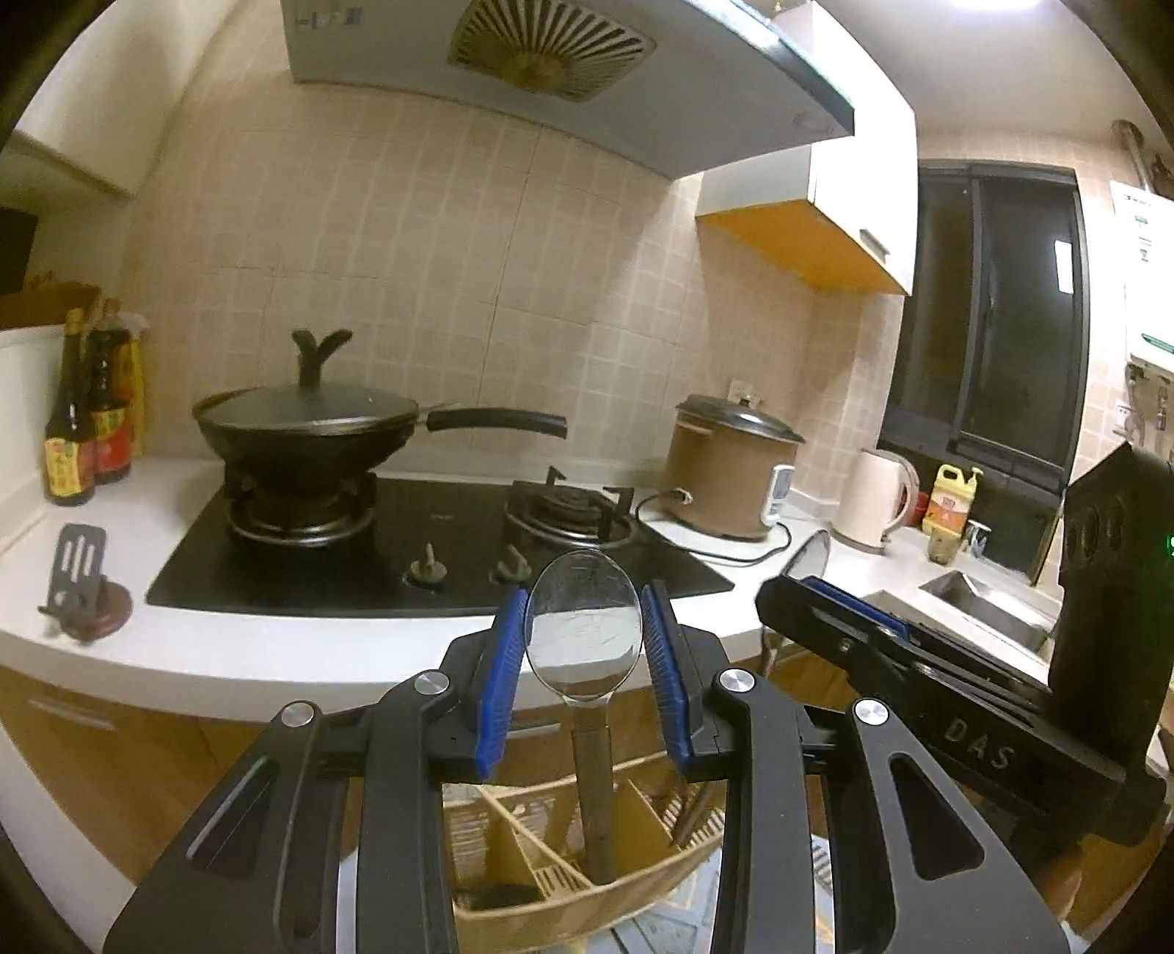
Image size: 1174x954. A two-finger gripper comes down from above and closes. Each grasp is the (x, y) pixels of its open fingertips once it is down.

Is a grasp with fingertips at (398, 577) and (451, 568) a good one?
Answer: Yes

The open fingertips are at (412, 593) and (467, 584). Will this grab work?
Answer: No

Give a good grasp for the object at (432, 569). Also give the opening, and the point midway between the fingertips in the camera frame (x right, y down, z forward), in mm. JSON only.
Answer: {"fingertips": [[404, 576], [451, 575]], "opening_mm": 52, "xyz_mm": [-172, 96, 461]}

